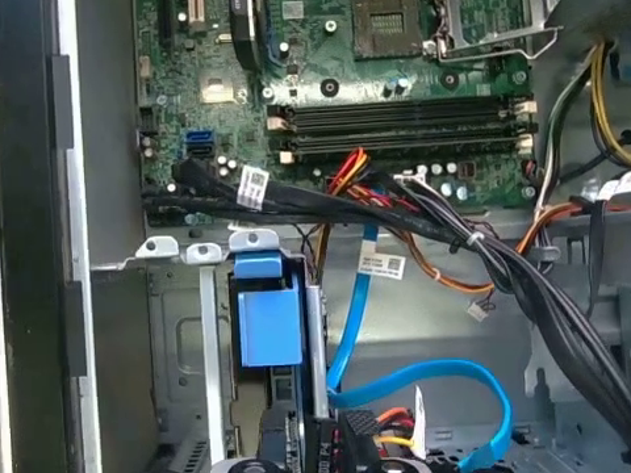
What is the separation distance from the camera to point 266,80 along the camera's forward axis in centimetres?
32.4

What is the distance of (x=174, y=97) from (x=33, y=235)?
18.1 centimetres

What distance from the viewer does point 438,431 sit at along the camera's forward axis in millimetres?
343

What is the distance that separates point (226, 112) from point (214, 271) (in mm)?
163

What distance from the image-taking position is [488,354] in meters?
0.34

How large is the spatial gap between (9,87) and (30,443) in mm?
115

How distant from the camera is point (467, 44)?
12.71 inches

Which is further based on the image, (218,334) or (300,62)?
(300,62)

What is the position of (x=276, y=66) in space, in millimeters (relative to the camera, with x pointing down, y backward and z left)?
(-106, -325, 24)

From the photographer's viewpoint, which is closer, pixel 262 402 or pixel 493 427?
pixel 262 402

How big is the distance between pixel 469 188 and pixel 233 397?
0.679ft

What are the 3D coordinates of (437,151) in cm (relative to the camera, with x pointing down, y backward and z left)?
(-5.1, -32.2, -7.3)

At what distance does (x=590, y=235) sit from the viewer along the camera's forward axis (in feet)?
0.85

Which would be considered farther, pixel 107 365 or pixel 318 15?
pixel 318 15

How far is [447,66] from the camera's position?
1.082 feet

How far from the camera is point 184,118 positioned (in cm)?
31.9

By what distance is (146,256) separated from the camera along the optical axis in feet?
0.58

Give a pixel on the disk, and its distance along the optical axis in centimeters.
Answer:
(263, 323), 18.2 centimeters
